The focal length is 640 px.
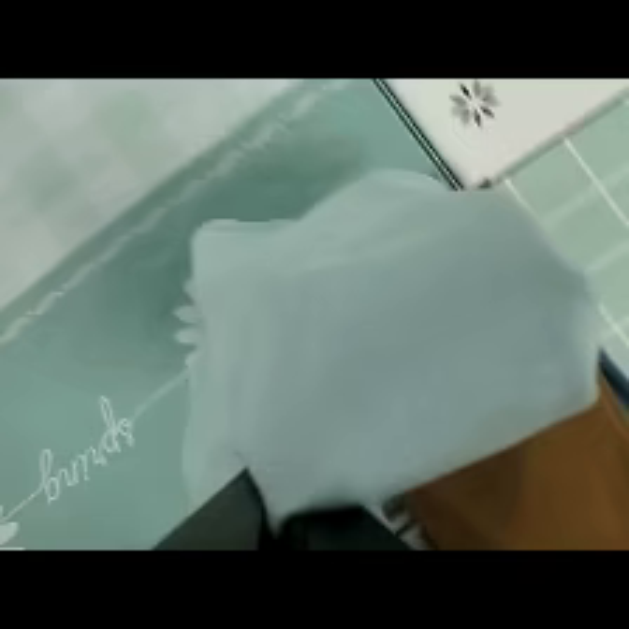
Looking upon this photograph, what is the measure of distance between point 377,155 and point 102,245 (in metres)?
0.230

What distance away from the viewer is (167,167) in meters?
0.512

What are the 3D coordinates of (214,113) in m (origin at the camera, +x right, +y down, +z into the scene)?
(-0.046, -0.186, 0.506)

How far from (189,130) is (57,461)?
291mm

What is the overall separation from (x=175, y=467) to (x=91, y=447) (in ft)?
0.237

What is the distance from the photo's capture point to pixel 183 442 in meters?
0.525

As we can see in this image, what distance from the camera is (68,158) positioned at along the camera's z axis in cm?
51.6

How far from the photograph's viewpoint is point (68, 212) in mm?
520

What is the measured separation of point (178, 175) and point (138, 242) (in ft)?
0.204

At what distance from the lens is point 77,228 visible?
52.1cm

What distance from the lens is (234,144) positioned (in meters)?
0.507

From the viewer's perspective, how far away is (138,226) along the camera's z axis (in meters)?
0.517

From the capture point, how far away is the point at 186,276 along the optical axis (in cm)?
51.6

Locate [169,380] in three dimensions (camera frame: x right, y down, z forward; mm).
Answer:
(-84, 25, 523)

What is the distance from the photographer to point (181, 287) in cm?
51.7

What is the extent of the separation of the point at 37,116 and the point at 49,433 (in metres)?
0.257

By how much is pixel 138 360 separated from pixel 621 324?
0.377 m

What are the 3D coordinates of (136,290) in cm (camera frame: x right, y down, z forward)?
(-11.1, -4.8, 52.0)
